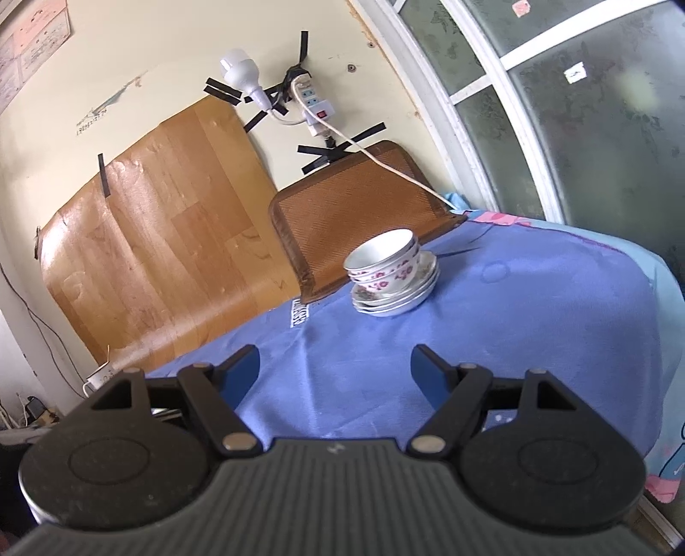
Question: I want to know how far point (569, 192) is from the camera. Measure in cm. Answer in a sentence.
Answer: The z-distance from the camera to point (569, 192) is 40.5 cm.

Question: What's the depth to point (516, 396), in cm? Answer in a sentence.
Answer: Point (516, 396) has a depth from the camera of 7.9 cm.

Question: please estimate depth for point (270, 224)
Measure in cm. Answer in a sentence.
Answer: The camera is separated from point (270, 224) by 73.8 cm.

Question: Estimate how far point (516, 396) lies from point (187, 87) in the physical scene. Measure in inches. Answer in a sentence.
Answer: The actual distance between point (187, 87) and point (516, 396) is close to 34.2 in.

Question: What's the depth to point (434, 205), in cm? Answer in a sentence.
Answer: The z-distance from the camera to point (434, 205) is 70.7 cm.

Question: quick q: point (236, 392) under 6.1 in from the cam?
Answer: Yes

